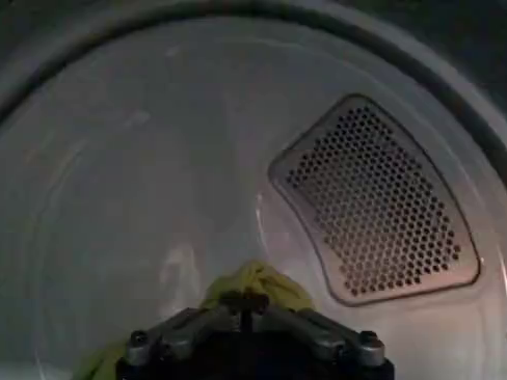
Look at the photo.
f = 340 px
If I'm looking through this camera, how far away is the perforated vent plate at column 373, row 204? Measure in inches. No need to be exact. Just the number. 15
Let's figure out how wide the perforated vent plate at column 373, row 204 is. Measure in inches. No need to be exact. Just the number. 6
